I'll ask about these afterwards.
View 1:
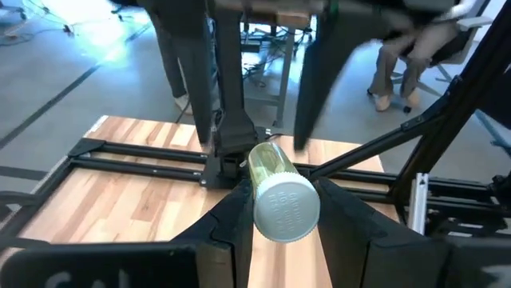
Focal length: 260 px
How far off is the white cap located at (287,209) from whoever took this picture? It's 95 mm away.
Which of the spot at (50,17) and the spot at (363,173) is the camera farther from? The spot at (50,17) lies farther out.
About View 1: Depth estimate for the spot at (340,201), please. 82 mm.
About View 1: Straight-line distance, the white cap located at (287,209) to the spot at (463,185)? Around 663 mm, point to point.
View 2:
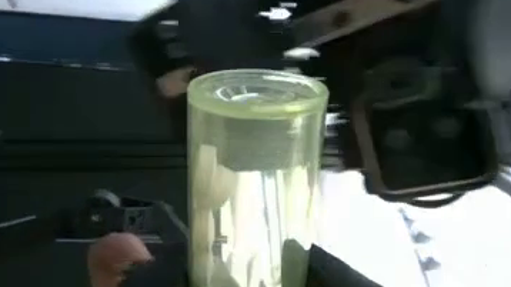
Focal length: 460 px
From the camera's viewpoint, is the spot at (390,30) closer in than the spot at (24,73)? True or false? True
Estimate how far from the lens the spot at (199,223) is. I'd say 82 mm.
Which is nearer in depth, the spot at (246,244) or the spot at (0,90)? The spot at (246,244), I think.
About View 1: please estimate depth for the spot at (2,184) That's 1516 mm.
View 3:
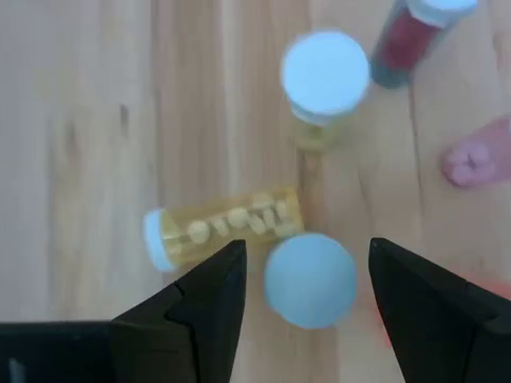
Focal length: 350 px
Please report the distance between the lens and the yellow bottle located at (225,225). It's roughly 160 mm from the lens.
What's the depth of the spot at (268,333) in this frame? Estimated at 154 mm.
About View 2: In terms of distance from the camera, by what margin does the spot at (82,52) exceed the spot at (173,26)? 2565 mm more distance.
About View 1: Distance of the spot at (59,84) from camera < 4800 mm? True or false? True
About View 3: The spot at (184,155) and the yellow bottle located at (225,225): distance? Looks like 39 mm.
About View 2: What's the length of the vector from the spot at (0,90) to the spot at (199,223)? Roughly 2665 mm in a straight line.
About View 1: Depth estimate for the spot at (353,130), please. Around 1991 mm.
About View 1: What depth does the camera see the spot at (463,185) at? 576 mm, roughly.
